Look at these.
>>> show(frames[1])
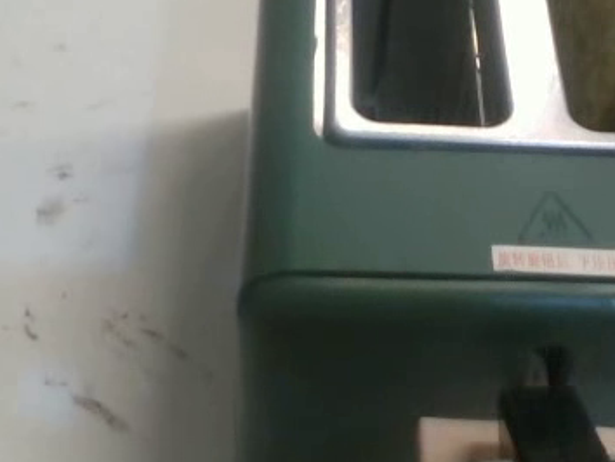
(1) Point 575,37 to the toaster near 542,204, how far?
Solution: 91 mm
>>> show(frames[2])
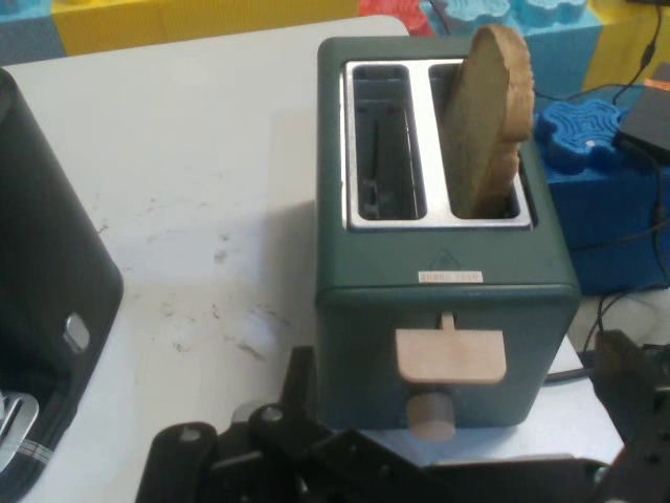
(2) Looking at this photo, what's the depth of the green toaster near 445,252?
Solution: 308 mm
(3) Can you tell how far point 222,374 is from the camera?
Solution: 438 mm
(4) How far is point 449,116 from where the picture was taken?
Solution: 413 mm
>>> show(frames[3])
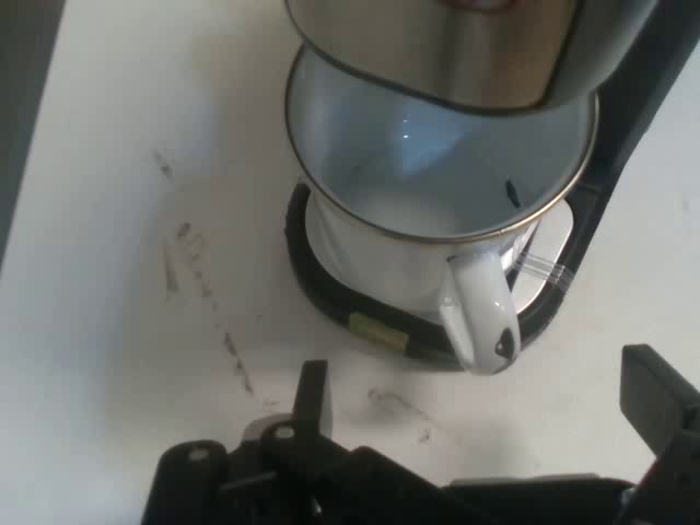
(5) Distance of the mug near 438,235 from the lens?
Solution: 173 mm
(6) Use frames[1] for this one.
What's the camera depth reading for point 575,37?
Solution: 287 mm
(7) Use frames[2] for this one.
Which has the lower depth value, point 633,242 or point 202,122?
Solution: Point 202,122
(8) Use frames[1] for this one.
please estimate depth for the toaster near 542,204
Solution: 213 mm
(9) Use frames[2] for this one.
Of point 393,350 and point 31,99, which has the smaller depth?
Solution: Point 393,350
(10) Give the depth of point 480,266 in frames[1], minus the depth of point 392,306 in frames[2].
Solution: -93 mm
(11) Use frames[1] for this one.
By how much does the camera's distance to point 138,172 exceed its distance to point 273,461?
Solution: 178 mm
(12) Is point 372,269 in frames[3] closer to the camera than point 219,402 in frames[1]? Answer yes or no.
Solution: Yes
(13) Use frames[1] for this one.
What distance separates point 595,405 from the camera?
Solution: 222 mm
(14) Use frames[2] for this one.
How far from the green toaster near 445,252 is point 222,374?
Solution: 204 mm
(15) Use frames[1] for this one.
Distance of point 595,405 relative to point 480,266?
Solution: 46 mm
